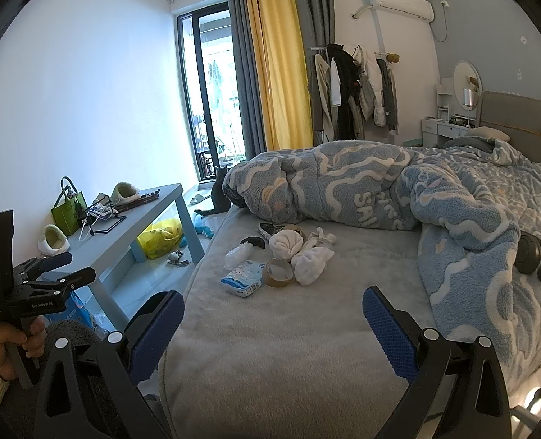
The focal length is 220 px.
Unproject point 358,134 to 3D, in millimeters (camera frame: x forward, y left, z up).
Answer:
(1860, -821, 811)

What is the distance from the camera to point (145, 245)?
1269 millimetres

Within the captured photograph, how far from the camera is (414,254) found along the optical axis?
38.4cm

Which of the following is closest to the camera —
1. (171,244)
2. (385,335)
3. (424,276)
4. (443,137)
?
(385,335)

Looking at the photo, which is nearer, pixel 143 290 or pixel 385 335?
pixel 385 335

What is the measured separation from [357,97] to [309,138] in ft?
2.07

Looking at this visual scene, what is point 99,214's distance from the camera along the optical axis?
724 mm

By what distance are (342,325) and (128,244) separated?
682 millimetres

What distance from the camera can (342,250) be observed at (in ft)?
1.42

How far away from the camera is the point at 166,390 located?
0.19 m

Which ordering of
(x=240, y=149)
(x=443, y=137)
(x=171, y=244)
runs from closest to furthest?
1. (x=171, y=244)
2. (x=443, y=137)
3. (x=240, y=149)

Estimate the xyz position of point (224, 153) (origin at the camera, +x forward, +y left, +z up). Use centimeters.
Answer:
(255.7, 55.5, 79.5)

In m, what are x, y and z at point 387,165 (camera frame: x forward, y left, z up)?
(0.511, -0.307, 0.144)

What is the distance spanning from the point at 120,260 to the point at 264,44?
7.027 ft

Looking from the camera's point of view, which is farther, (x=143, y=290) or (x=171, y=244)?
(x=171, y=244)

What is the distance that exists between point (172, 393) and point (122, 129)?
5.265ft

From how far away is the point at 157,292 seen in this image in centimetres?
100.3

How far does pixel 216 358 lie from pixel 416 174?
1.577ft

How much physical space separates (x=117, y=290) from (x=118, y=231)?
0.66 m

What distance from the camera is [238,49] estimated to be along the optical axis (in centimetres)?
163.9

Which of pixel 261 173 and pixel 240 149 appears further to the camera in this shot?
pixel 240 149

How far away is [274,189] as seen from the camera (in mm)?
519

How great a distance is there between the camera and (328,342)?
23.7cm
